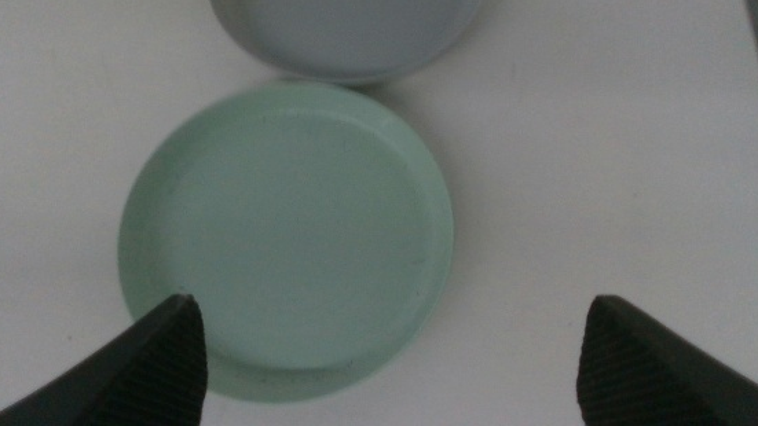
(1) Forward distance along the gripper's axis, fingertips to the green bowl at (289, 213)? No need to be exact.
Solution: The axial distance from the jaws to the green bowl at (289, 213) is 9 inches.
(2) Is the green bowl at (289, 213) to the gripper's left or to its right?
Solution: From the hand's current position, the green bowl at (289, 213) is to the left.
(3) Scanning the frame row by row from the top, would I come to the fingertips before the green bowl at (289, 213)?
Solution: No.
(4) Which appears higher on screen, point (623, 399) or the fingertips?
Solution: In the picture, the fingertips appear higher than point (623, 399).
